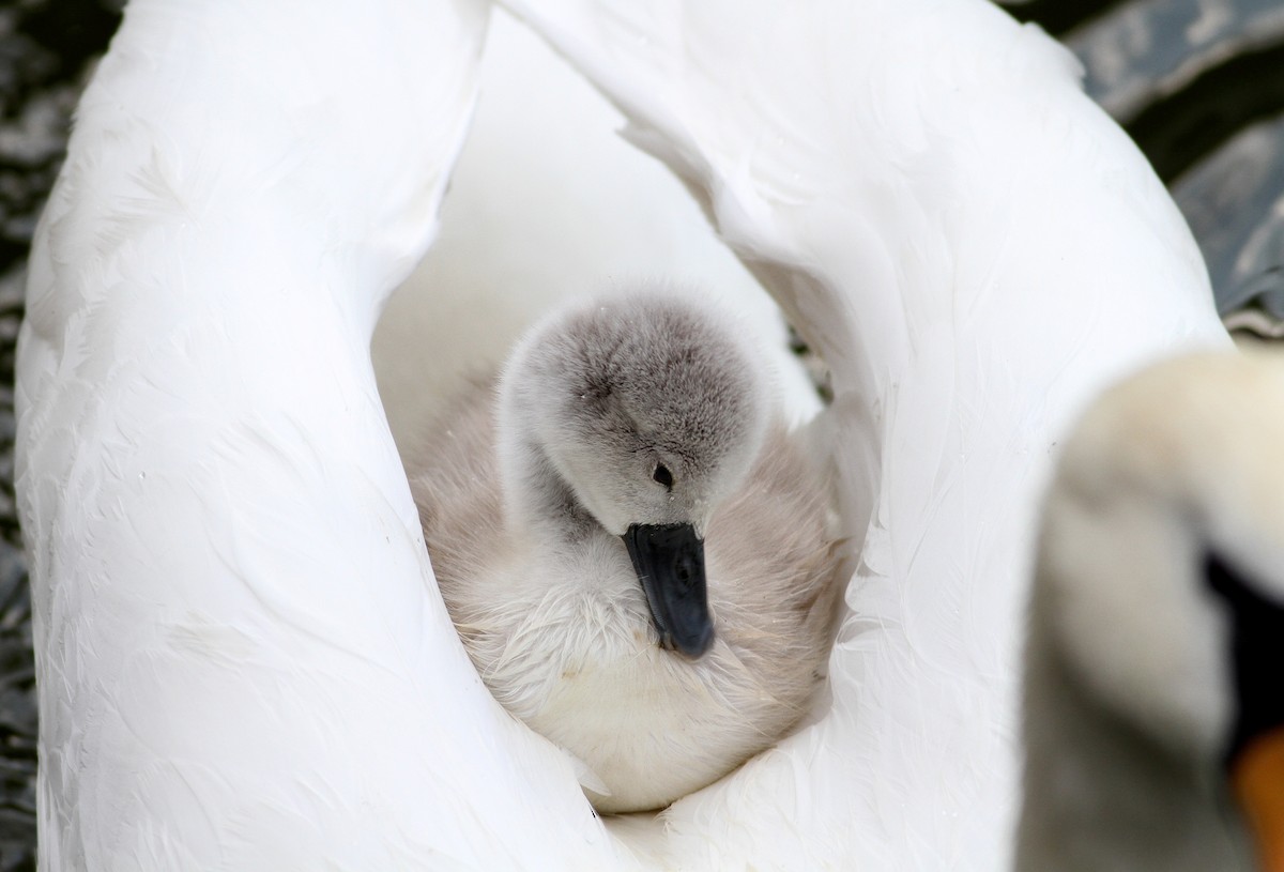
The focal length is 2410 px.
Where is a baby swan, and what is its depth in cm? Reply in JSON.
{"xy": [633, 546], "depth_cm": 42.4}
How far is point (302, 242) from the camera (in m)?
0.42
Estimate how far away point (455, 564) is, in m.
0.45
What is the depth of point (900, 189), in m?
0.44
